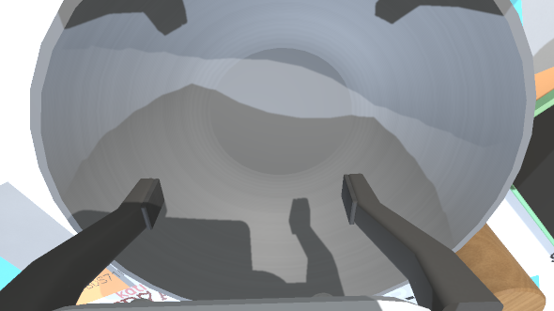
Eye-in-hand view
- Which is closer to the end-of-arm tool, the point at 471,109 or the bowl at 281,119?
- The bowl.
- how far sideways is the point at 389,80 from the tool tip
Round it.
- Right 6 cm.
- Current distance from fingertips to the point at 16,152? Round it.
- 14 cm.
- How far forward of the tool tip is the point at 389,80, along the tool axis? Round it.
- 4 cm.
